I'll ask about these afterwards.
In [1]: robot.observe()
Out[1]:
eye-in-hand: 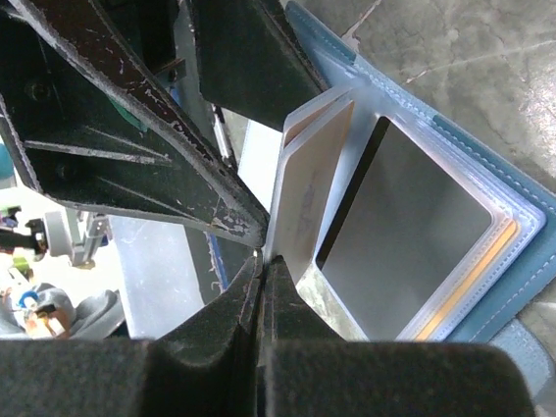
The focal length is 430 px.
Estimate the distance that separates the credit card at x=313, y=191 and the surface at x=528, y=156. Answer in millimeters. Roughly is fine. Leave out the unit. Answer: 69
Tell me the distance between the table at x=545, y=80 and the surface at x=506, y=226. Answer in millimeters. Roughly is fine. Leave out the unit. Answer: 43
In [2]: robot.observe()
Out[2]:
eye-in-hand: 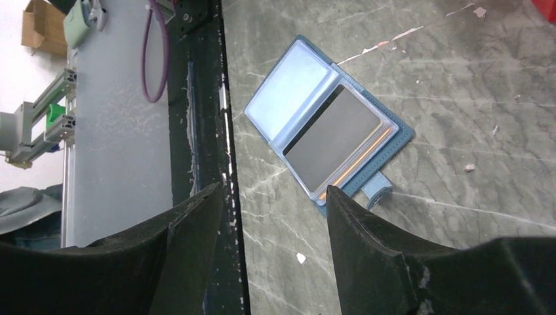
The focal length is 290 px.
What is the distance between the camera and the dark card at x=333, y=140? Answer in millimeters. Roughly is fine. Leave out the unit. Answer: 246
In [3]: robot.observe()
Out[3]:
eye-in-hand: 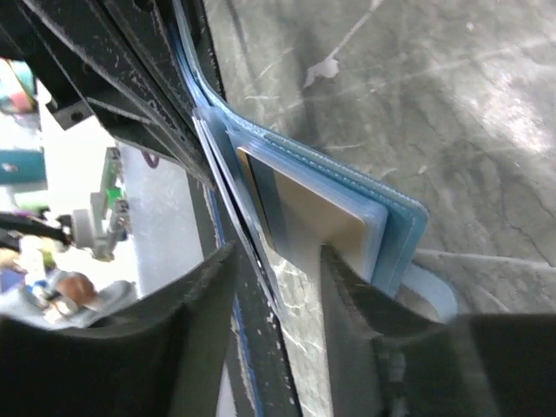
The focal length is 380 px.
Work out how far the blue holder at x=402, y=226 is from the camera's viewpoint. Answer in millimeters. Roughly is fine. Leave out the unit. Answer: 114
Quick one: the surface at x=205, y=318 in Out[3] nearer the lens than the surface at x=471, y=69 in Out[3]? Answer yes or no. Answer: yes
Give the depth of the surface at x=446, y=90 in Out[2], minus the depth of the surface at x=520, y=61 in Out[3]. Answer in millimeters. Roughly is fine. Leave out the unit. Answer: 84
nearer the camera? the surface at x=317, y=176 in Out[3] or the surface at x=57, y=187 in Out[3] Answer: surface at x=317, y=176 in Out[3]
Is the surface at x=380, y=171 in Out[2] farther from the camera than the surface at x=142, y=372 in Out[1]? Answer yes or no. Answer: yes
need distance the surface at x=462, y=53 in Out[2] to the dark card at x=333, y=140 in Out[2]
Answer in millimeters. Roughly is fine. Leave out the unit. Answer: 114
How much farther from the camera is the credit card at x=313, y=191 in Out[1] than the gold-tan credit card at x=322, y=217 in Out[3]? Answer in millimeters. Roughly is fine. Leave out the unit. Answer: 24
